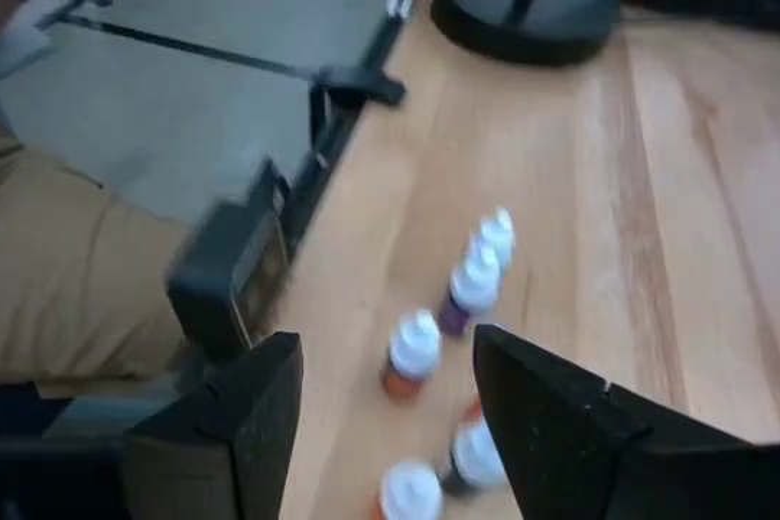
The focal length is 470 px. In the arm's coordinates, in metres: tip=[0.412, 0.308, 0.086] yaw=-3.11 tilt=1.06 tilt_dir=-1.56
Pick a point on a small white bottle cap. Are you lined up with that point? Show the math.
Small white bottle cap: pixel (410, 490)
Going straight down, the gripper lands at: (366, 460)
Offset right in the image ≈ 0.009 m
Offset up in the image ≈ -0.020 m
Image right, in the arm's axes = (cos(yaw), sin(yaw)) = (cos(-3.11), sin(-3.11)) = (-1.000, -0.032)
Image up, in the arm's axes = (-sin(yaw), cos(yaw)) = (0.032, -1.000)
Move = offset right × image right + offset up × image up = 0.009 × (-1.000, -0.032) + (-0.020) × (0.032, -1.000) = (-0.010, 0.020) m
Goal = tip + move = (0.412, 0.308) + (-0.010, 0.020) = (0.402, 0.328) m
Length of the move = √((-0.010)² + 0.020²) = 0.022 m
Lined up (within 0.02 m)? 0.022 ≥ 0.02, so no
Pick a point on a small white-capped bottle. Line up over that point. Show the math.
Small white-capped bottle: pixel (468, 302)
Going straight down, the gripper lands at: (366, 460)
Offset right in the image ≈ 0.041 m
Offset up in the image ≈ 0.054 m
Image right, in the arm's axes = (cos(yaw), sin(yaw)) = (cos(-3.11), sin(-3.11)) = (-1.000, -0.032)
Image up, in the arm's axes = (-sin(yaw), cos(yaw)) = (0.032, -1.000)
Move = offset right × image right + offset up × image up = 0.041 × (-1.000, -0.032) + 0.054 × (0.032, -1.000) = (-0.039, -0.055) m
Goal = tip + move = (0.412, 0.308) + (-0.039, -0.055) = (0.373, 0.253) m
Length of the move = √((-0.039)² + (-0.055)²) = 0.067 m
Lined up to begin with (within 0.02 m)? 0.067 ≥ 0.02, so no
